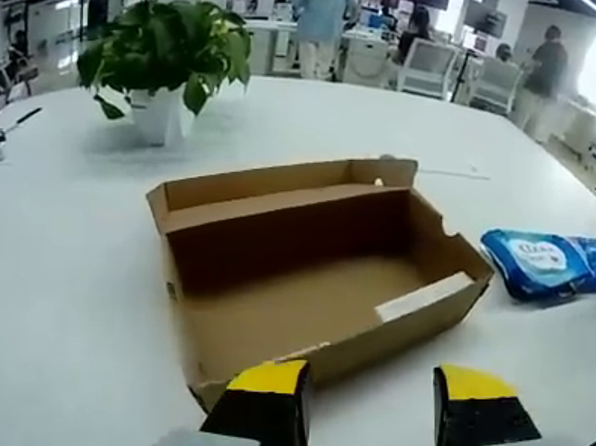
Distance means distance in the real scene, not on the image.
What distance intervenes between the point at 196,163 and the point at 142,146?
0.515ft

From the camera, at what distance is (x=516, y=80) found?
7.900ft

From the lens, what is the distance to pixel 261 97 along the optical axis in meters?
0.86

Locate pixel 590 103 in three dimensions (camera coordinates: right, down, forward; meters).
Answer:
(4.072, -1.796, 2.860)

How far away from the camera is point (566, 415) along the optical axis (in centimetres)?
20.6

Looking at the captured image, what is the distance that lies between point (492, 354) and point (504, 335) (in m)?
0.04

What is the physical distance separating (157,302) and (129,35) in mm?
443

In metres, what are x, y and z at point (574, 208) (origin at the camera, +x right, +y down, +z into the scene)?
(0.660, -0.034, 0.556)

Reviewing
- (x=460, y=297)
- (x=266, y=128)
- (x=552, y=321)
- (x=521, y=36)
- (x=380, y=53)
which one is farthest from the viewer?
(x=521, y=36)

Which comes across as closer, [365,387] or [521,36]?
[365,387]

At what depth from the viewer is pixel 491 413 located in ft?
0.20

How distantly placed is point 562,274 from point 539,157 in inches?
26.31

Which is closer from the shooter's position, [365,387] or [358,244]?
[365,387]

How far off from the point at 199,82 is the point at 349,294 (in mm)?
412

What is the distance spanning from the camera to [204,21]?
455 mm

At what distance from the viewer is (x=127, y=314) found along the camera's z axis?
30.9 cm

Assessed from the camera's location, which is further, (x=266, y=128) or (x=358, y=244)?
(x=266, y=128)

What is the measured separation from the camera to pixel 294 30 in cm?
277.7

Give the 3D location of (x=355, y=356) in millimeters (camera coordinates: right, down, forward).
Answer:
(44, 113, 249)

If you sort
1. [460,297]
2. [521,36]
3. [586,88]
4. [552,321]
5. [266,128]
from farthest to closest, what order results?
1. [521,36]
2. [586,88]
3. [266,128]
4. [552,321]
5. [460,297]

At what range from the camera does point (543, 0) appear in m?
3.27

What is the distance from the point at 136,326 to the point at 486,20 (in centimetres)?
391.2

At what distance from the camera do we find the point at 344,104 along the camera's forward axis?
86.6 centimetres
